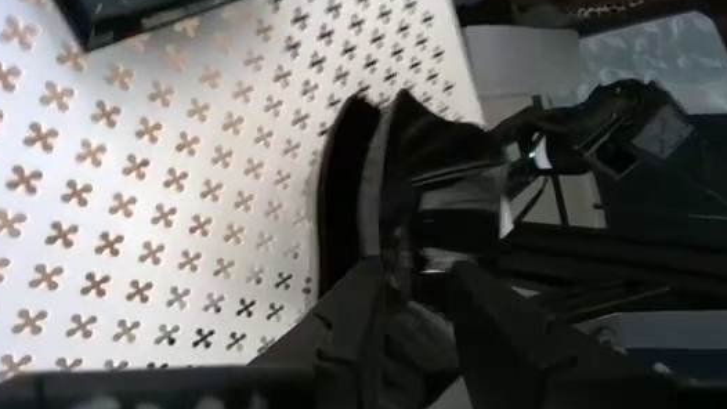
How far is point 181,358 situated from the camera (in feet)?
0.454

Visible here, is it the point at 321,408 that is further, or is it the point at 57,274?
the point at 57,274

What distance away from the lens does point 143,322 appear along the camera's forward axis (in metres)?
0.131

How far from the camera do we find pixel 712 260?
17.7 cm

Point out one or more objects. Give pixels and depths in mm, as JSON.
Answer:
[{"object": "dark curved-rim plate", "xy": [368, 183], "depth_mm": 133}, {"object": "white perforated board", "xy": [102, 196], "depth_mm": 123}]

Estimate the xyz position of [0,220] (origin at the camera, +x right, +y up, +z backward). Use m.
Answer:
(-0.087, -0.004, -0.110)

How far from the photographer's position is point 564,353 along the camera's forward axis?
6.2cm

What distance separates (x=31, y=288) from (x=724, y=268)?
23.4 cm

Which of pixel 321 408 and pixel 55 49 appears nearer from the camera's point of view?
pixel 321 408

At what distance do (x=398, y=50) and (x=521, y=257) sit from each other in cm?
12.3

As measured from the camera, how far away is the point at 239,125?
0.478 ft

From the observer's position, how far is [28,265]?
0.114m

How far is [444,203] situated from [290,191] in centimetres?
5.4

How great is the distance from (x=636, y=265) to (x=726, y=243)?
3.5 cm

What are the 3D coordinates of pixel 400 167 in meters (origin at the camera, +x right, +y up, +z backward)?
(0.012, 0.012, -0.141)

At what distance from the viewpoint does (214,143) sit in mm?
141

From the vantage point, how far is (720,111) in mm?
1671

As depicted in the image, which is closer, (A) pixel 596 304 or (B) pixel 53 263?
(B) pixel 53 263
